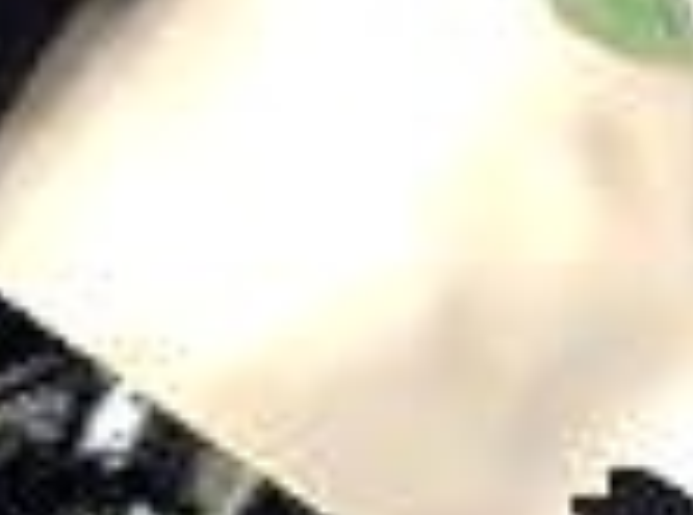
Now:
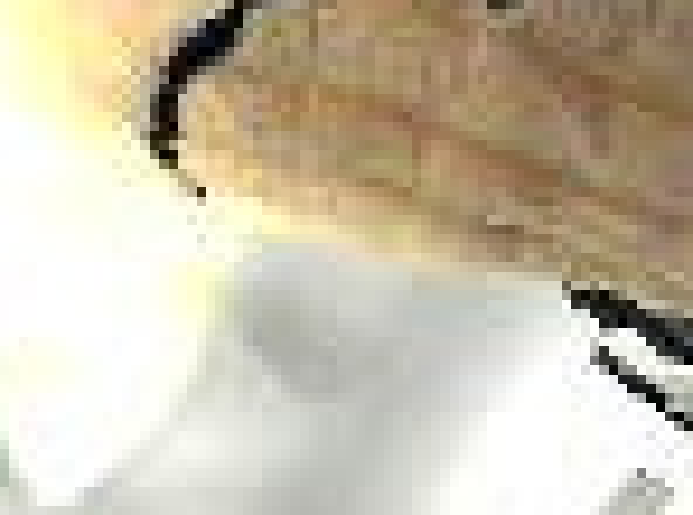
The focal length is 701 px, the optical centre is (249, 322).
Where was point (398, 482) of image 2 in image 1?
out of view
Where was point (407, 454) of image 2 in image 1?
out of view
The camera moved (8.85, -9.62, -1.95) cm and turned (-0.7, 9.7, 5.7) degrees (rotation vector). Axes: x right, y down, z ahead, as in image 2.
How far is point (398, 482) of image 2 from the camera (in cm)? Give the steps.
Same point in image 1: out of view, so can't triangulate
Estimated depth ≈ 29.8 cm
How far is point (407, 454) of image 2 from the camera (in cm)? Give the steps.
Same point in image 1: out of view, so can't triangulate
Estimated depth ≈ 29.4 cm
